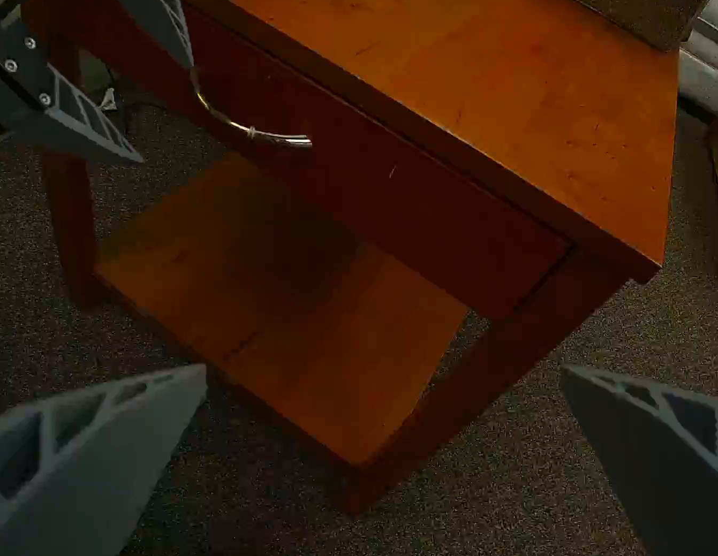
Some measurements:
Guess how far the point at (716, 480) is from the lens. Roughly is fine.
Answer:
around 6 cm
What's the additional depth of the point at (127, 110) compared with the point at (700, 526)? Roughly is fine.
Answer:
around 101 cm
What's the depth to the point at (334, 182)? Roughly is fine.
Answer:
around 37 cm
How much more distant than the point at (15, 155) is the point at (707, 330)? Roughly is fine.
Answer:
around 28 cm
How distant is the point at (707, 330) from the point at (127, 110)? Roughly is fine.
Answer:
around 146 cm
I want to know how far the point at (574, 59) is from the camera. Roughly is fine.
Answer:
around 43 cm
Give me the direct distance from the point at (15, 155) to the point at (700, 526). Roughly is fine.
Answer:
around 115 cm
